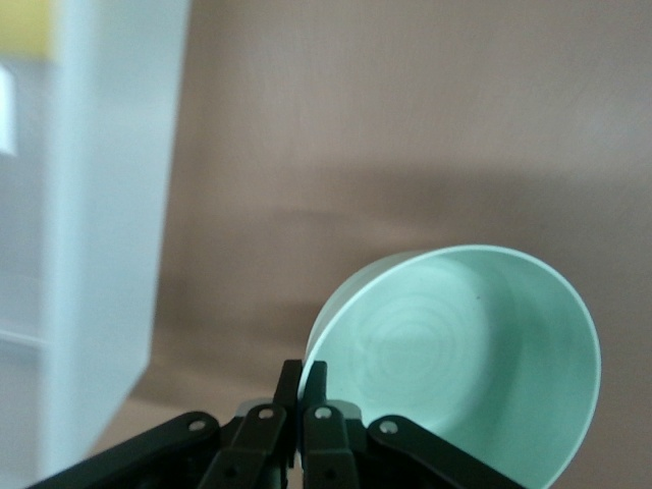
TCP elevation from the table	3.3 inches
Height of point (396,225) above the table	0.0 inches
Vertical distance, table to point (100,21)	3.3 inches
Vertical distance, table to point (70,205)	3.8 inches
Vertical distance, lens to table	8.9 inches
